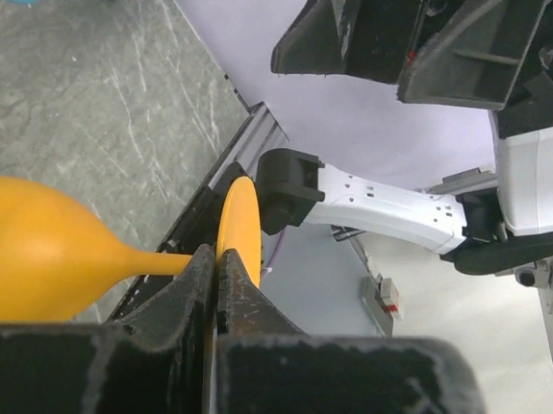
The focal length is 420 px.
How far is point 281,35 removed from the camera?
67.9 cm

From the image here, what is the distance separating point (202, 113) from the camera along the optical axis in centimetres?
60.3

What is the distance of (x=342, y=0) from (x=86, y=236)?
18.9cm

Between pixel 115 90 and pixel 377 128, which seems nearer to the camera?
pixel 115 90

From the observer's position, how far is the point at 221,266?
0.121m

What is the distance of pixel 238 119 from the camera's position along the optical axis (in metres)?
0.685

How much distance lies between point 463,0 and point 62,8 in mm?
412

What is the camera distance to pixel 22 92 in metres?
0.371

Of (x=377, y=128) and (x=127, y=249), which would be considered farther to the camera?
(x=377, y=128)

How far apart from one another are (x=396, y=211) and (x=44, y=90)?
1.317 feet

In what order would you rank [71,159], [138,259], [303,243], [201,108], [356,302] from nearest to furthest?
[138,259] → [71,159] → [201,108] → [303,243] → [356,302]

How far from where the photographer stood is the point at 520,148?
0.389m

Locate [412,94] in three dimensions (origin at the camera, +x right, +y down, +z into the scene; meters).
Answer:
(0.057, -0.048, 0.181)

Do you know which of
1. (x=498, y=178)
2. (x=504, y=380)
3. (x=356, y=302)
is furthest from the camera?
(x=504, y=380)

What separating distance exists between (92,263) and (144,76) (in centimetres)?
41.4

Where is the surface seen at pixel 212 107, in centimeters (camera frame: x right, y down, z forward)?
(-9.9, -15.2, 62.7)

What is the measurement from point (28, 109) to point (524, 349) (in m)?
1.398

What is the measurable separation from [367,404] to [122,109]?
0.497 meters

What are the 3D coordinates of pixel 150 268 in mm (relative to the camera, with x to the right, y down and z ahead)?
(-54, 26, 172)

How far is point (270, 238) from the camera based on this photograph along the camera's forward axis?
64.7cm

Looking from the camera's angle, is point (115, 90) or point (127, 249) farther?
point (115, 90)

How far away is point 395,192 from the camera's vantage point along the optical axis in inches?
20.18

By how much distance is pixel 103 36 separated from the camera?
480 mm
